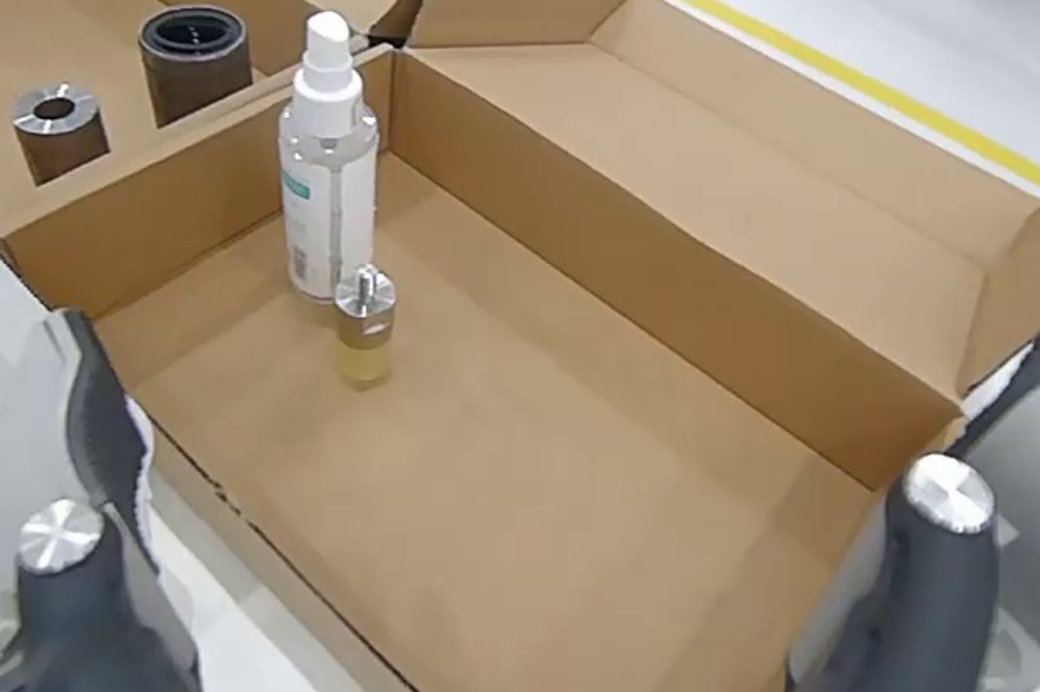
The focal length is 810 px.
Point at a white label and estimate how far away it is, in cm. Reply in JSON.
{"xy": [325, 200], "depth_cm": 34.2}
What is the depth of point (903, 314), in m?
0.373
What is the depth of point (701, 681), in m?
0.296
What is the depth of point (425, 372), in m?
0.370
